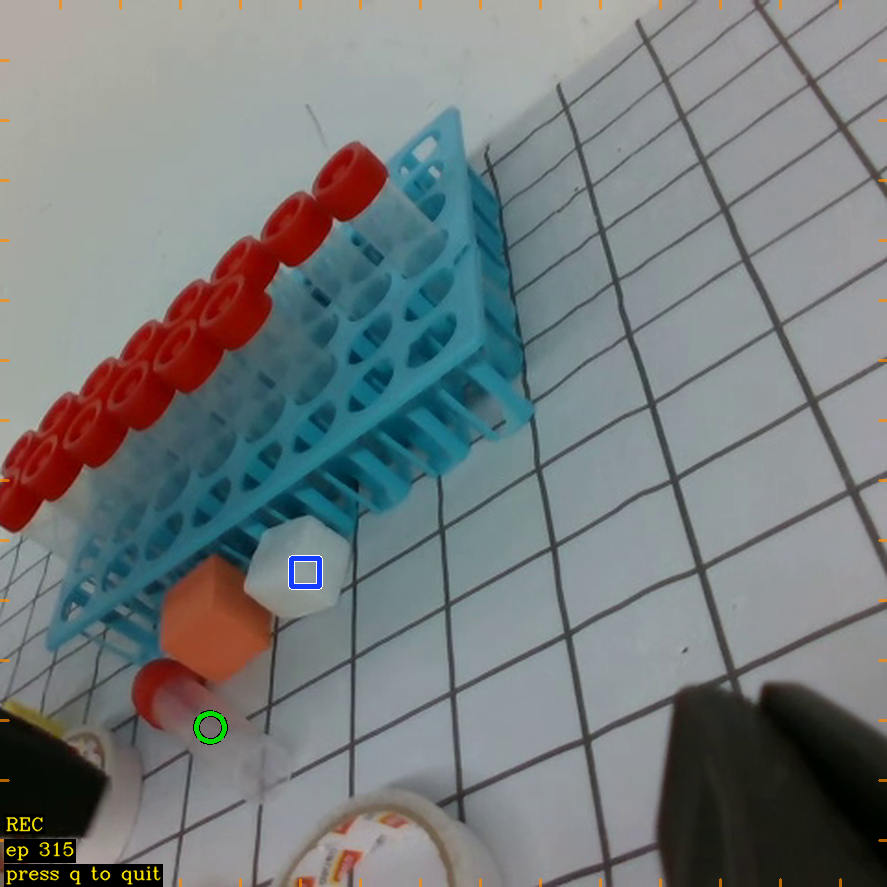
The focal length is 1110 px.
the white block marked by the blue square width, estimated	0.038 meters
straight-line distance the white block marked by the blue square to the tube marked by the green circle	0.068 meters
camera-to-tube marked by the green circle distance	0.419 meters
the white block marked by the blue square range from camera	0.428 meters
